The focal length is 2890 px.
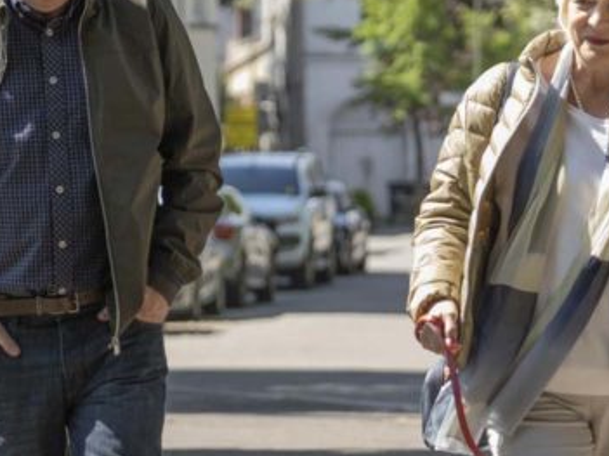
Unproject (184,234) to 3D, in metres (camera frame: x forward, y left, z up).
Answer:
(5.92, 0.25, -0.01)

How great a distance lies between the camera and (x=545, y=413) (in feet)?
19.7

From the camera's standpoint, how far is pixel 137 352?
590 centimetres

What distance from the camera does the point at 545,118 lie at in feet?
19.5

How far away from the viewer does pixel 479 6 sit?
75197mm

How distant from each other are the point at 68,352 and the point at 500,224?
0.94m

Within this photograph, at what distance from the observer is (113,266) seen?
5.74 meters

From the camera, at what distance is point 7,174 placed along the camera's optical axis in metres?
5.79

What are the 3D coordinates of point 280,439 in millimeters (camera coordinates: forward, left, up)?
(16128, 136, -1183)

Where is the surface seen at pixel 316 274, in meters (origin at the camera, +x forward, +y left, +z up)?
(46.69, -0.20, -0.76)

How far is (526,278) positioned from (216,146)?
699 mm

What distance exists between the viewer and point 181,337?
98.8 feet

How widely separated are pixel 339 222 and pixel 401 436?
112 feet

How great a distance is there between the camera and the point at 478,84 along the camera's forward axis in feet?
19.8

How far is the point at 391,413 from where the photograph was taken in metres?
18.6

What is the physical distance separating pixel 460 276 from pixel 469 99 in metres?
0.37

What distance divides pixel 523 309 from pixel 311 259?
38.8 metres

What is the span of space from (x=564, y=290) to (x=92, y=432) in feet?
3.32
